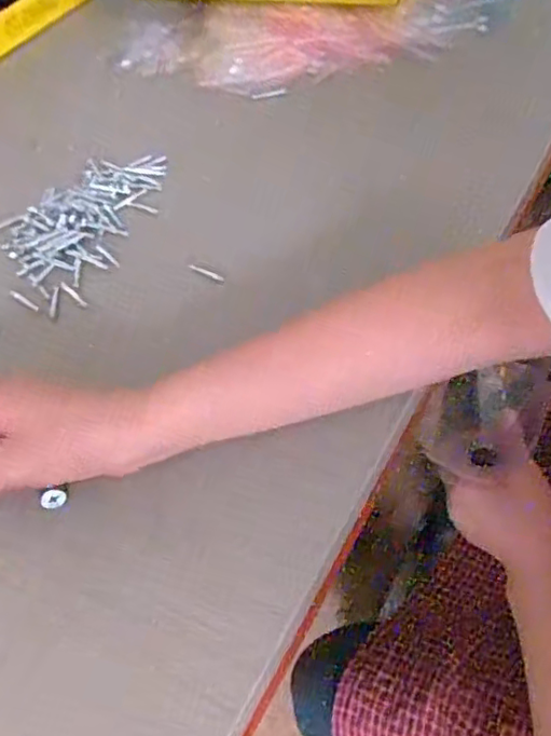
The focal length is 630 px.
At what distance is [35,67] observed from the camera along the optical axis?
2.500 ft

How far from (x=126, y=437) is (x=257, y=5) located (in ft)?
1.71

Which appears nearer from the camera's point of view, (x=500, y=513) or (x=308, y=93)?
(x=500, y=513)

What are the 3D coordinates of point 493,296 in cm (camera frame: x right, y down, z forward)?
(12.8, -4.0, 35.3)

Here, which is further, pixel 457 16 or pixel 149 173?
pixel 457 16

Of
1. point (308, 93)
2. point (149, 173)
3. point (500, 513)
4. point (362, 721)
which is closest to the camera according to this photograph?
point (500, 513)

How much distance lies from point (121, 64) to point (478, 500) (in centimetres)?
60.2

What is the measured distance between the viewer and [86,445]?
1.241 feet

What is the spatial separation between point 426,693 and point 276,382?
1.031ft

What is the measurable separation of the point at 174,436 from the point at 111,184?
29.9cm

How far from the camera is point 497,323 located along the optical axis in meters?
0.36

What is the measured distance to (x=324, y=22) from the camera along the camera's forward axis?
0.67 m

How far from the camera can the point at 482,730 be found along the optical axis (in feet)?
1.52

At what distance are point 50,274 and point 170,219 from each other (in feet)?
0.35

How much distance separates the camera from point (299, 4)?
67.8 centimetres

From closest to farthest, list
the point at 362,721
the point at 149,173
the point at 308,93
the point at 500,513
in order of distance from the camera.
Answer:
the point at 500,513, the point at 362,721, the point at 149,173, the point at 308,93

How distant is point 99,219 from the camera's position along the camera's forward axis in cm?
57.1

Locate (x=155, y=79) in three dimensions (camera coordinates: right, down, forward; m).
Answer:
(-0.120, -0.304, 0.723)

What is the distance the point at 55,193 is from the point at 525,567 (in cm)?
49.7

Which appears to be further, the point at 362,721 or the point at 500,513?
the point at 362,721

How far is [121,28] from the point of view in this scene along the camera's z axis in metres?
0.74

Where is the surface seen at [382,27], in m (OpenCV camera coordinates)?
(0.115, -0.345, 0.661)

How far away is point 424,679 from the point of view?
50.6 centimetres
